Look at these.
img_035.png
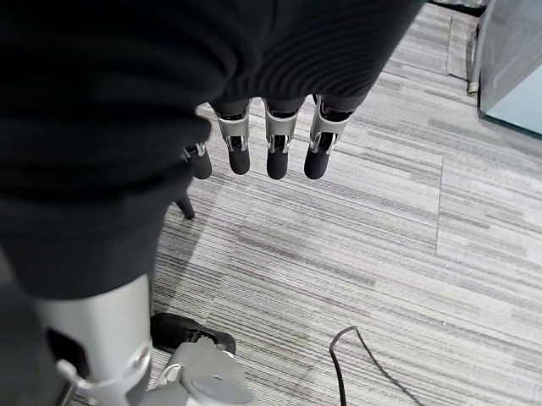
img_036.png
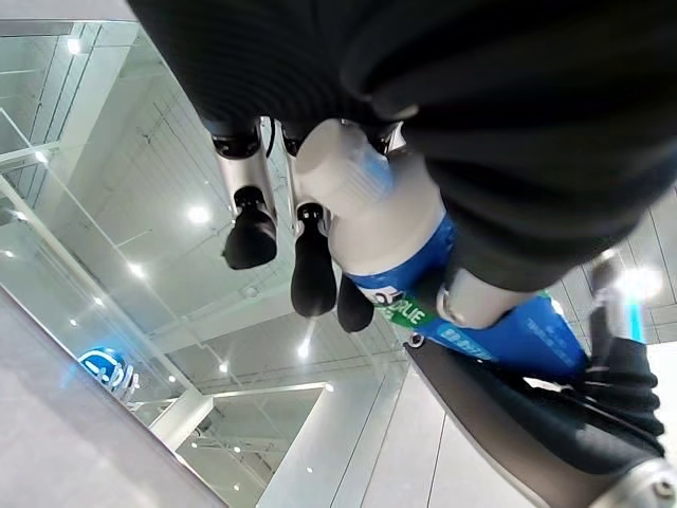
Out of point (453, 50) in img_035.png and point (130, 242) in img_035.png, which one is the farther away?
point (453, 50) in img_035.png

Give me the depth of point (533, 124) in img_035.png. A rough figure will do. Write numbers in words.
seventy-one centimetres

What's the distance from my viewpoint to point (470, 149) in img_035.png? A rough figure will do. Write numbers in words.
seventy-four centimetres

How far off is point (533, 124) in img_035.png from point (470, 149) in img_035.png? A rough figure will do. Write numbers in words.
eighteen centimetres

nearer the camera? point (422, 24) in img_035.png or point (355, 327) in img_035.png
point (355, 327) in img_035.png

